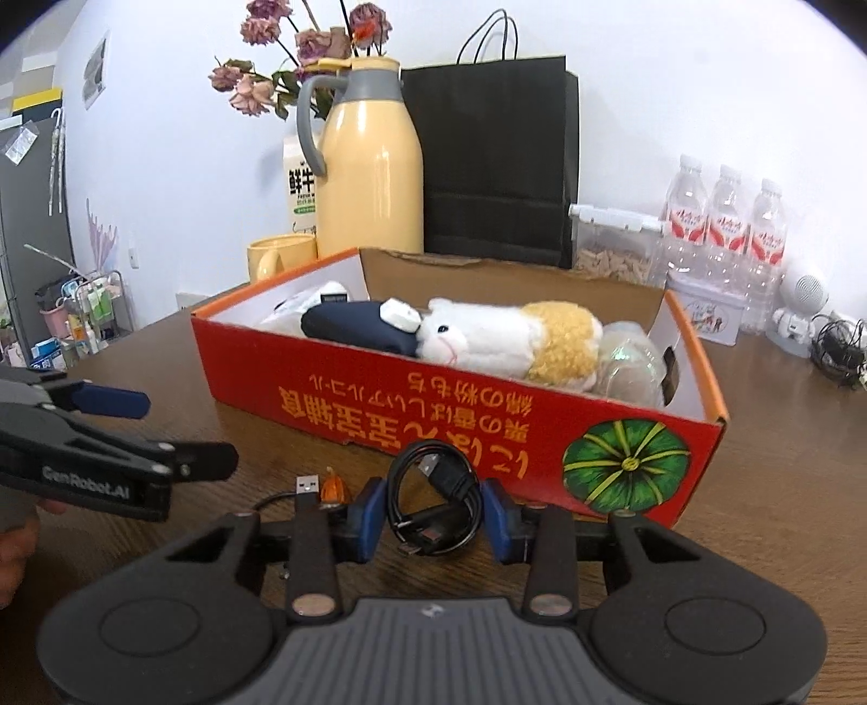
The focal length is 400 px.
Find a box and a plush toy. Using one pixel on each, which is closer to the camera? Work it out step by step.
Box: at (537, 439), depth ~ 17.9 cm
Plush toy: at (546, 341), depth ~ 23.0 cm
Depths: 17.9 < 23.0
Answer: box
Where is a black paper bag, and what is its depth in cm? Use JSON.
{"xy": [495, 126], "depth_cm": 44.2}
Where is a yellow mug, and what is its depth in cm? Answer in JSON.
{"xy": [269, 255], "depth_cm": 43.6}
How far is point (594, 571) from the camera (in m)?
0.156
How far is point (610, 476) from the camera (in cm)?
17.3
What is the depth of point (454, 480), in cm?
14.9
